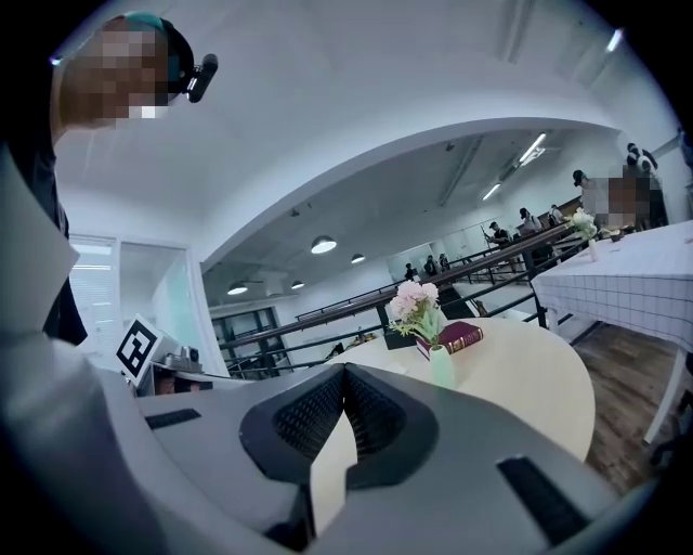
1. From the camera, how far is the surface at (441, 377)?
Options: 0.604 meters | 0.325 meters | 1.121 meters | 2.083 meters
0.325 meters
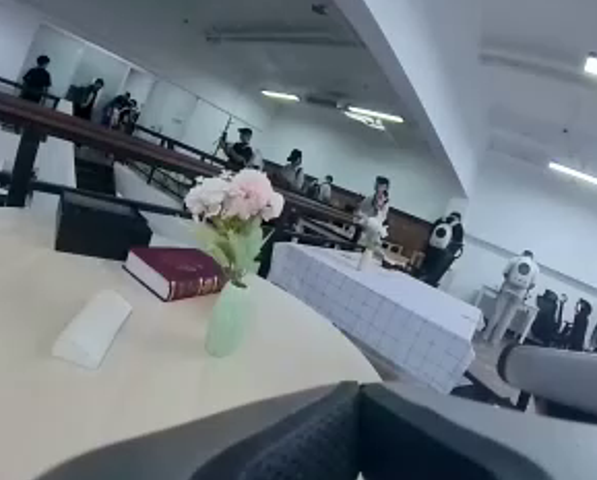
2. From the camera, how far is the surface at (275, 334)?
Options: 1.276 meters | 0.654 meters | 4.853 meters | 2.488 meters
0.654 meters
